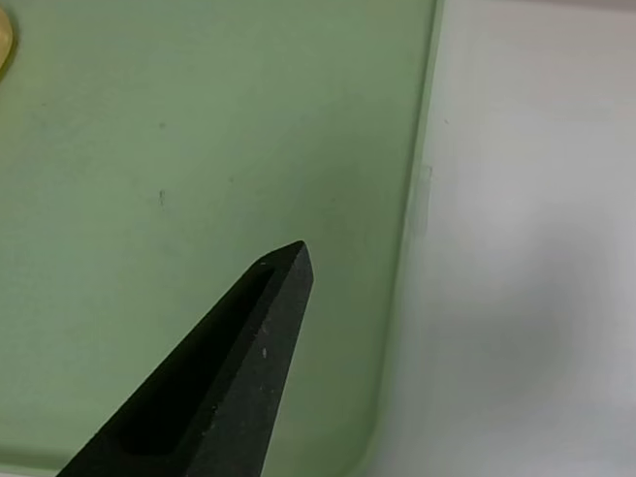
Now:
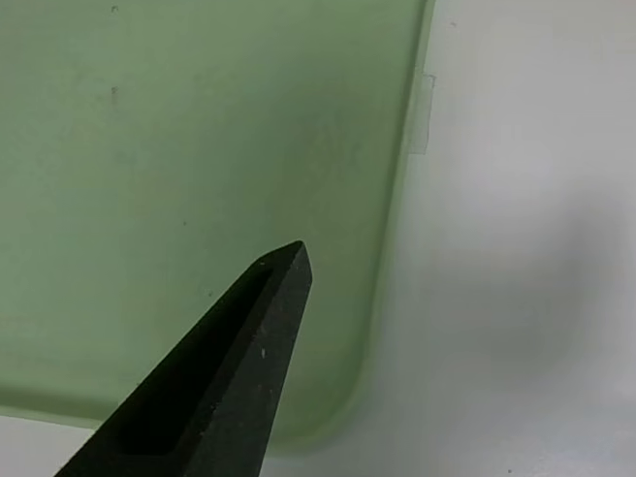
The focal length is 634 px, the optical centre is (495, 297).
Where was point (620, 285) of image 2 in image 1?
[602, 341]
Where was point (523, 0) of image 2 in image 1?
[507, 96]
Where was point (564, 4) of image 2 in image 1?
[543, 97]
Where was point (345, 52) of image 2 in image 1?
[355, 150]
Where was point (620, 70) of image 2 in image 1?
[594, 151]
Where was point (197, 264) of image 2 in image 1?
hidden
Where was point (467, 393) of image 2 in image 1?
[469, 443]
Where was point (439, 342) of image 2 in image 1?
[443, 399]
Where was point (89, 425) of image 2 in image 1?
out of view
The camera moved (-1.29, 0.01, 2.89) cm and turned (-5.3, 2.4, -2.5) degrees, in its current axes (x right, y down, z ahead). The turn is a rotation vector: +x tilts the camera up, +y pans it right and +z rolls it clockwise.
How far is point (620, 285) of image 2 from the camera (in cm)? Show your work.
In image 1: (602, 341)
Lens distortion: small
Without the rotation = (602, 341) rotated by (5.3, -2.4, 2.5) degrees = (574, 286)
Parallax in x = 574 − 620 = -46 px
Pixels from centre = 574 − 495 = 79 px
Depth = (focal length × move right − pixels from centre × move ahead) / parallax = (634 × (-1.29) − 79 × 2.89) / (-46) = (-817.86 − 228.31) / (-46) = -1046.17 / (-46) = 22.7 cm
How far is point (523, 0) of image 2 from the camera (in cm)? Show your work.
In image 1: (507, 96)
Lens distortion: small
Without the rotation = (507, 96) rotated by (5.3, -2.4, 2.5) degrees = (491, 30)
Parallax in x = 491 − 523 = -32 px
Pixels from centre = 491 − 495 = -4 px
Depth = (focal length × move right − pixels from centre × move ahead) / parallax = (634 × (-1.29) − (-4) × 2.89) / (-32) = (-817.86 − (-11.56)) / (-32) = -806.3 / (-32) = 25.2 cm
